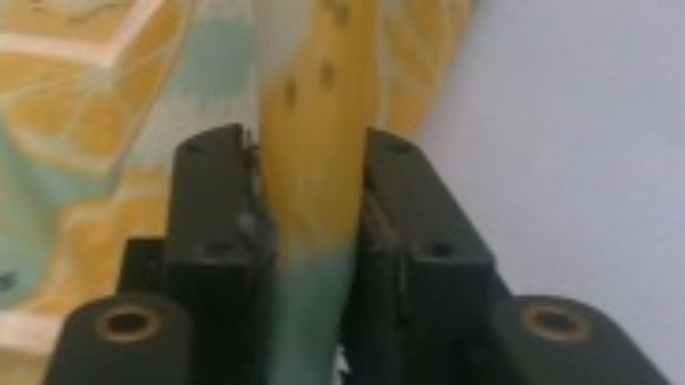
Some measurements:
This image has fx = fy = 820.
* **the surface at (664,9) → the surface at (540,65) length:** 31 millimeters.
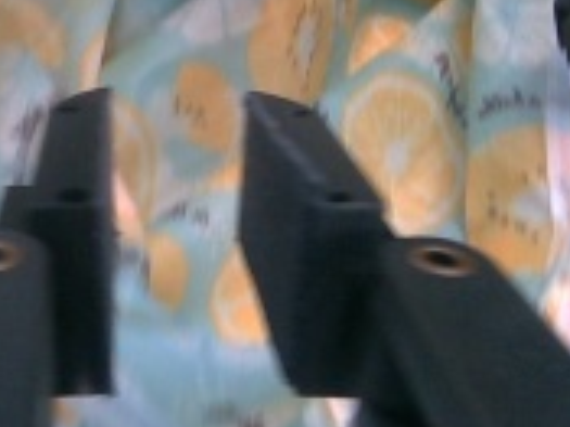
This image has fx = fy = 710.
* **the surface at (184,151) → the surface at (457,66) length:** 97 millimeters.
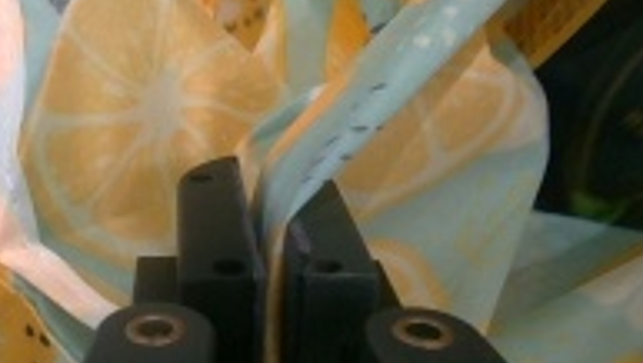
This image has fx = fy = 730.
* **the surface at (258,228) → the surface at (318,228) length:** 12 millimeters.
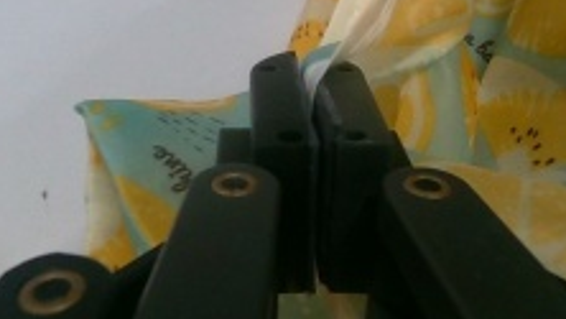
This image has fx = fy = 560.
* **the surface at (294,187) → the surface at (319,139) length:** 9 millimeters.
